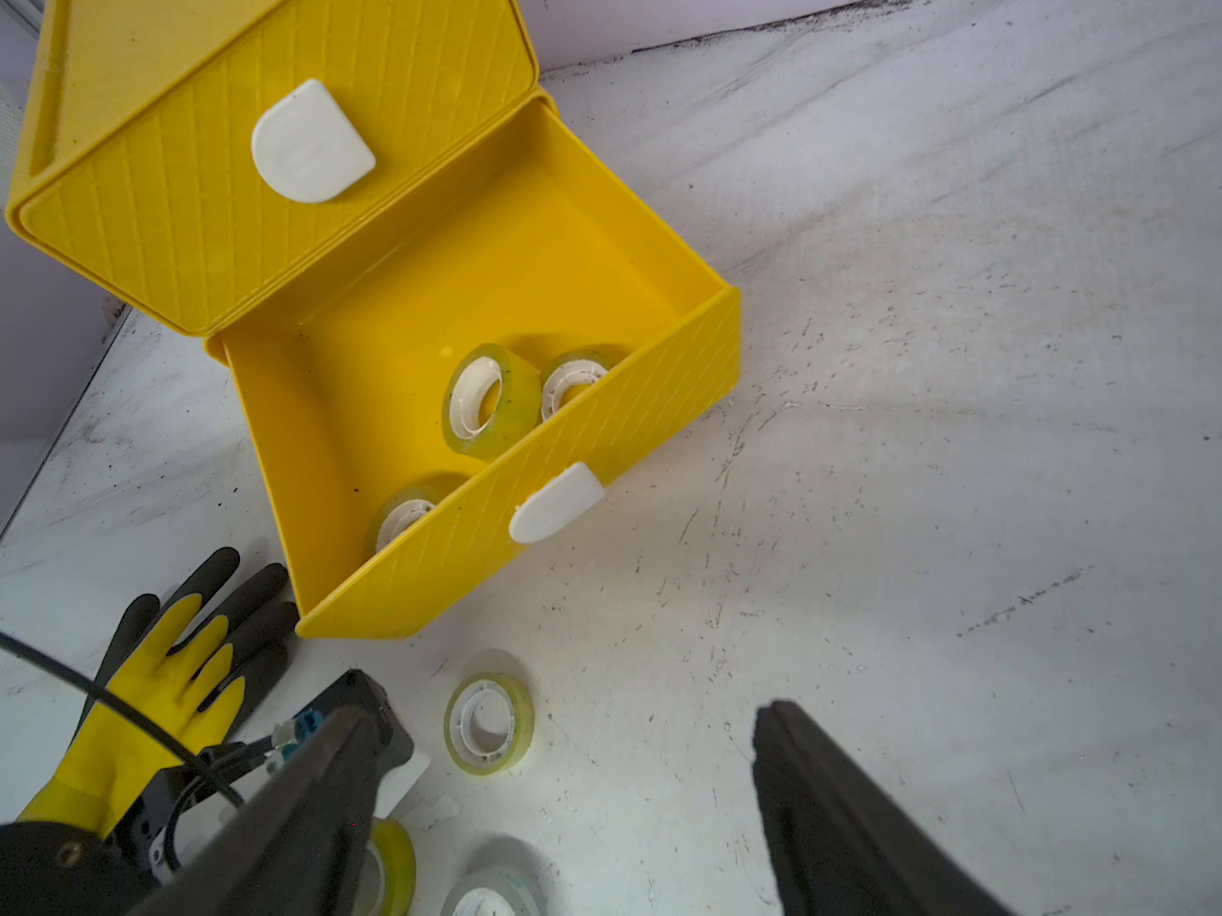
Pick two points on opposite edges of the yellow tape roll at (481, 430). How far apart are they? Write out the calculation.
Real size ≈ 4.4 cm
Opposite edges: (474, 456), (509, 352)
Size in the image = √((509 - 474)² + (456 - 352)²) = 110 px
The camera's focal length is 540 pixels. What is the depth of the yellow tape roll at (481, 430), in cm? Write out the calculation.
Distance from the camera = focal length × real size / size in the image = 540 × 4.4 / 110 = 21.6 cm
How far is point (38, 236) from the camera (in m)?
0.184
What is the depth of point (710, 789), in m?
0.236
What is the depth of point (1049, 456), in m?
0.245
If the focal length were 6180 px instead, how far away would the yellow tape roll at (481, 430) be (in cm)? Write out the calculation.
Distance from the camera = focal length × real size / size in the image = 6180 × 4.4 / 110 = 247.2 cm
